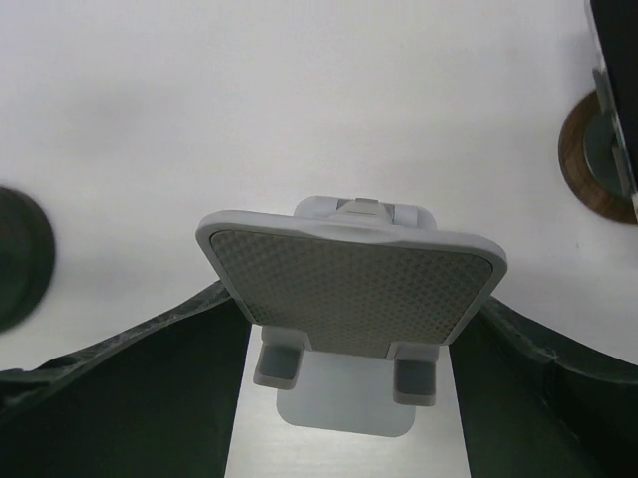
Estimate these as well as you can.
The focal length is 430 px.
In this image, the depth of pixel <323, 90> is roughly 29.6 centimetres.
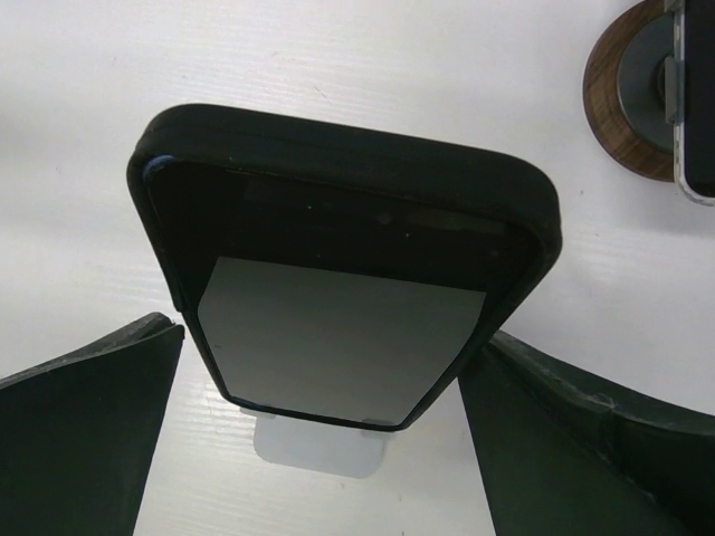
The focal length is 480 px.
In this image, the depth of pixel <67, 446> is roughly 8.1 centimetres.
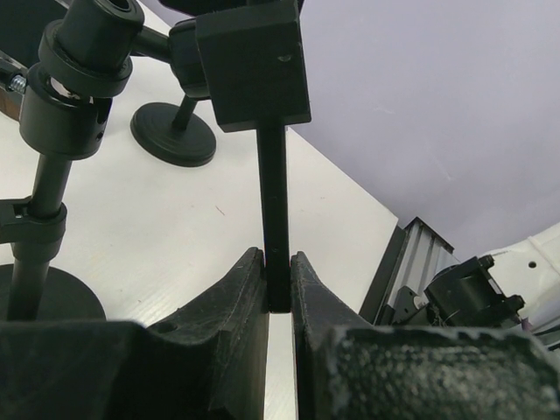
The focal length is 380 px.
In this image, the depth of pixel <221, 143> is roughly 56.7 centimetres.
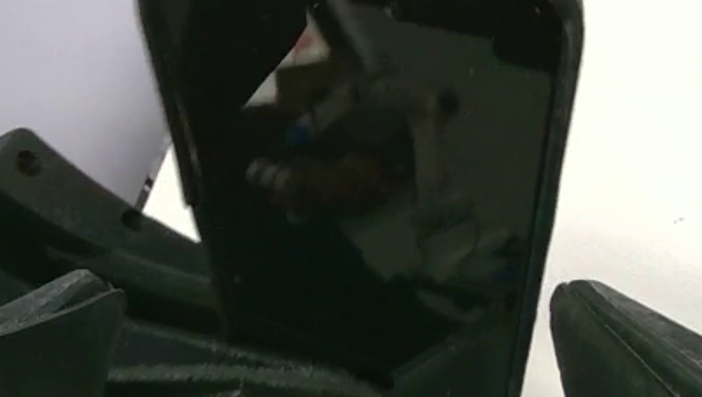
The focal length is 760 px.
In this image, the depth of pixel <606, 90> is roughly 41.8 centimetres.
